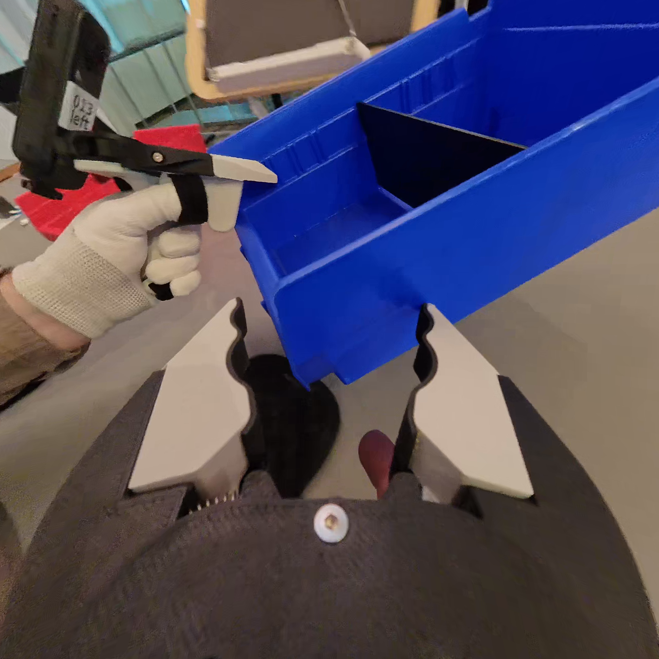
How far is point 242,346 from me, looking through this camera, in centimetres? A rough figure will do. ~10 centimetres
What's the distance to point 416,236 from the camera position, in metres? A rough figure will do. ~0.11 metres
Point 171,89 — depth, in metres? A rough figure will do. ~4.33 metres
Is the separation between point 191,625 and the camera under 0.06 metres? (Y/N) Y
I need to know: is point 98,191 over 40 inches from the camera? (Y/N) N
